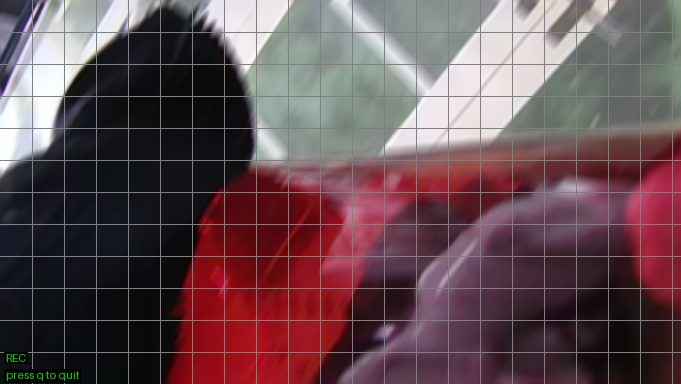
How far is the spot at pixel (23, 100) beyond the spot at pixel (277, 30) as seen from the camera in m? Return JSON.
{"answer_m": 0.375}
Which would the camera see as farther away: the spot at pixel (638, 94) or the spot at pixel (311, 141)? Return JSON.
{"answer": "spot at pixel (311, 141)"}
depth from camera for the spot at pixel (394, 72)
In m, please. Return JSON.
{"answer_m": 0.661}
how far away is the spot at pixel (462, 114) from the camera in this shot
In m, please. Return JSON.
{"answer_m": 0.612}
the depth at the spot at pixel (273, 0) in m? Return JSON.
{"answer_m": 0.783}
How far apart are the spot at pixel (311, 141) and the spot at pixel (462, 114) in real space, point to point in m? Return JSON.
{"answer_m": 0.183}
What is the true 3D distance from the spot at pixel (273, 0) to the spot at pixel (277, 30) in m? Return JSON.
{"answer_m": 0.039}
